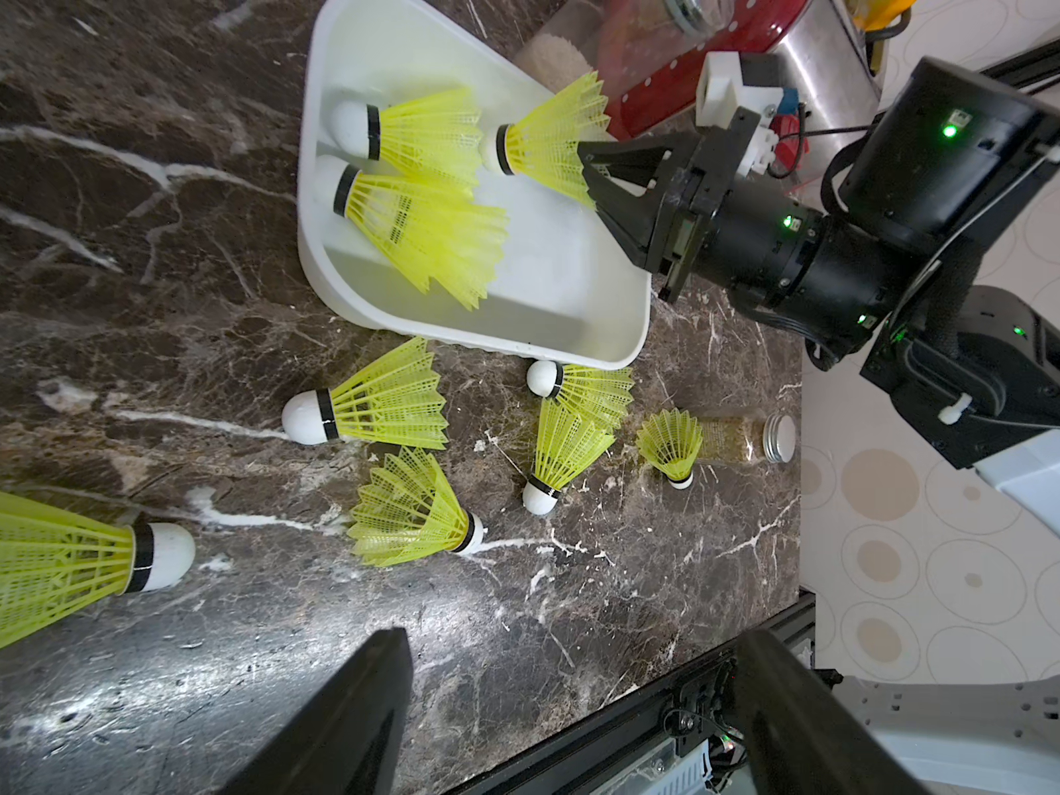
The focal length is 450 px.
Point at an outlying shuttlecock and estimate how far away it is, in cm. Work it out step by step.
Location: (667, 440)
Endpoints: (648, 417), (694, 462)
Apparent span = √((694 − 648)² + (462 − 417)²) = 64 px
Real span ≈ 6.2 cm
Distance = focal length × real span / apparent span = 450 × 6.2 / 64 = 43.6 cm
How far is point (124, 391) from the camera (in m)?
0.199
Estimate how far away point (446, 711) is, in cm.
30.1
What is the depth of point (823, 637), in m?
0.745
